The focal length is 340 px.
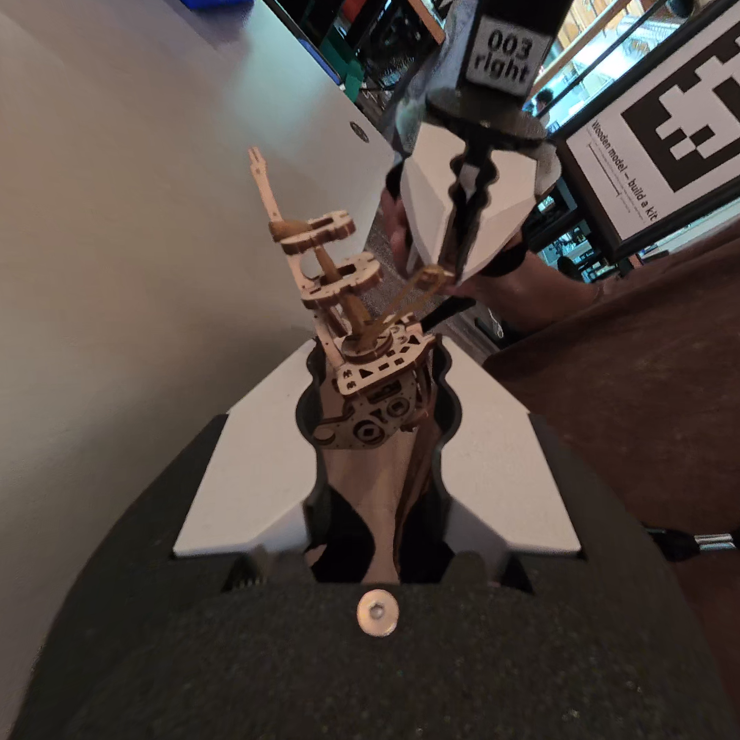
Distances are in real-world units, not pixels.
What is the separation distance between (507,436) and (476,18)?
226 millimetres

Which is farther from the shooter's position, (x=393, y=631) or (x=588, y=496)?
(x=588, y=496)

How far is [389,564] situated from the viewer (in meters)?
0.205

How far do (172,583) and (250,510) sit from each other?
1.6cm

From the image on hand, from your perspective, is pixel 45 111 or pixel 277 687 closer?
pixel 277 687

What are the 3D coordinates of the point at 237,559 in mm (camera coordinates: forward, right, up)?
(61, -23, -34)

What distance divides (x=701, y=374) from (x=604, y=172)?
15.47 inches

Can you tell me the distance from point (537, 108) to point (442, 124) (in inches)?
196.69

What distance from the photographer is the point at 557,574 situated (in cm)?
5.6

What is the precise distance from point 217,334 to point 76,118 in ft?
0.477

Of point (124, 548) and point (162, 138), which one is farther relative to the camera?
point (162, 138)

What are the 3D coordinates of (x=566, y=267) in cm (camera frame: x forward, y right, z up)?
(239.5, 141.8, 72.7)

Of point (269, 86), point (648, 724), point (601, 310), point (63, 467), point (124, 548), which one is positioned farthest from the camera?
point (269, 86)

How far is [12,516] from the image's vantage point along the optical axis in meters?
0.117

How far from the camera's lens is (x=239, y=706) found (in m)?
0.041

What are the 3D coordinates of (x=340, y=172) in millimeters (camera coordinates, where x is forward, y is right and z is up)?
(401, -32, 227)

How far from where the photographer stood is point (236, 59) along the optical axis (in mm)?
358

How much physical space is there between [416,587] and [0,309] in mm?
186

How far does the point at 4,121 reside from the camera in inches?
6.95

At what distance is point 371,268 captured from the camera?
112 millimetres

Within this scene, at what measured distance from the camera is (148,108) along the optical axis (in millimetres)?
245

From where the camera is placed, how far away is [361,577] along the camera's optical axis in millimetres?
181

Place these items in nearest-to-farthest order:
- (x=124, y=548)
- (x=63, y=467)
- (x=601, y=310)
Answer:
(x=124, y=548)
(x=63, y=467)
(x=601, y=310)
